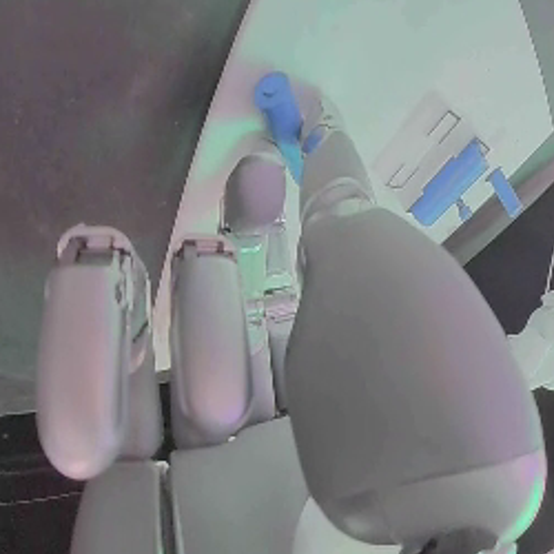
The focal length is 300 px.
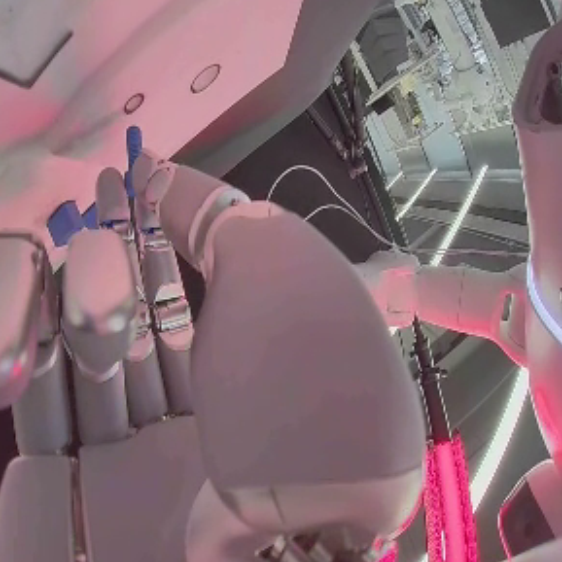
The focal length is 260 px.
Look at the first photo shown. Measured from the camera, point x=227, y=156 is 0.126 m away.
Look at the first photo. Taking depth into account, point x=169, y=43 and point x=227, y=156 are 0.049 m apart.
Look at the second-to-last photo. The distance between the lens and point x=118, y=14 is 0.068 m.
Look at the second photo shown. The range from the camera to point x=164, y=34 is 0.082 m.
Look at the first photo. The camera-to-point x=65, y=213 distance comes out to 0.117 m.
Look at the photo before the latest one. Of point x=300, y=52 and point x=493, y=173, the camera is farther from point x=493, y=173.
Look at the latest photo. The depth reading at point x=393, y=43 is 1.444 m.
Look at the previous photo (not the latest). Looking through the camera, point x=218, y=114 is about 0.108 m away.
